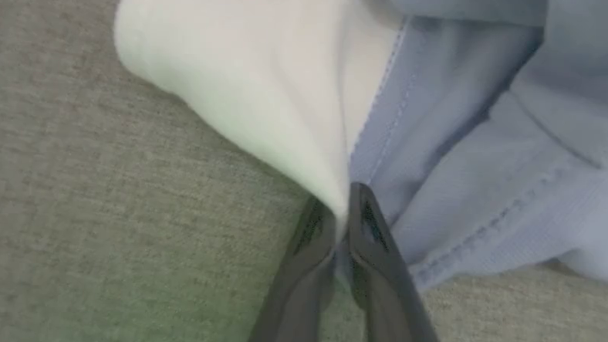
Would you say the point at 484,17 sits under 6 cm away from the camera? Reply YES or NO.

NO.

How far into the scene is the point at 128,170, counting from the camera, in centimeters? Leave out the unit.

9.9

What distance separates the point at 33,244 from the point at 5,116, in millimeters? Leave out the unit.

35

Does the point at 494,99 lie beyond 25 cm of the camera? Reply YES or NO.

NO.

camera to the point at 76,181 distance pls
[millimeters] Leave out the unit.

97

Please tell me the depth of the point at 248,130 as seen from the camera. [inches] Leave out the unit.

3.8

